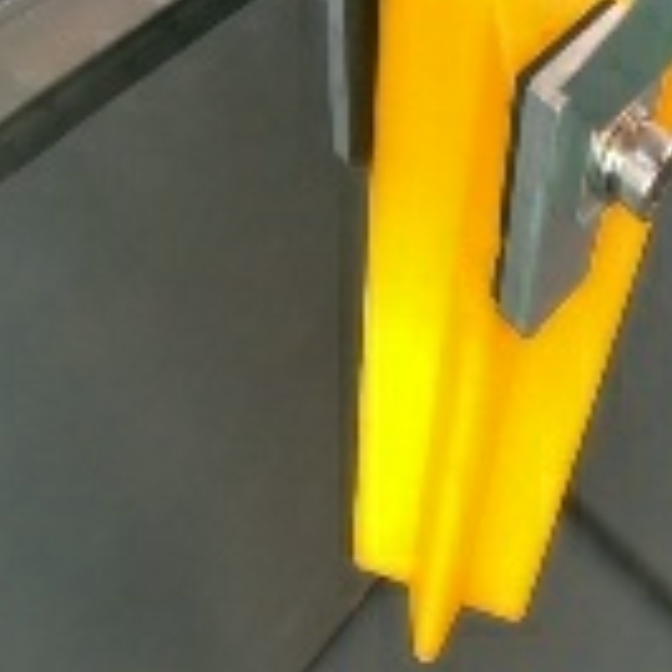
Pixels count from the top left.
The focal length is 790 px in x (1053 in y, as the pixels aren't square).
i need the depth for the point at (548, 103)
[inches]
=> 4.1
From the camera's viewpoint, is the point at (447, 37) closer in than the point at (522, 361)?
=> Yep
what is distance between the point at (548, 103) and the point at (305, 260)
[inches]
=> 10.8
Next, the distance between the point at (275, 73) and the point at (522, 361). [inches]
=> 9.1
Need depth of the point at (573, 613) from the camera. [inches]
=> 15.0
I'd like the distance from the camera to the point at (305, 260). [inches]
=> 14.8
distance camera the point at (275, 73)
[inches]
=> 14.6
